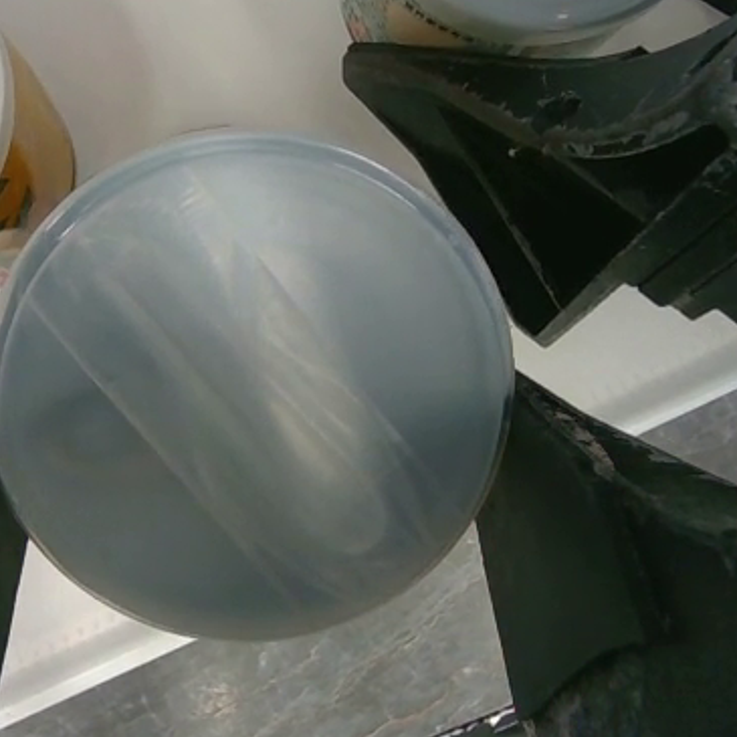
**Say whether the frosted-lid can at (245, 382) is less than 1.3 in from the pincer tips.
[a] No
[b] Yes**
a

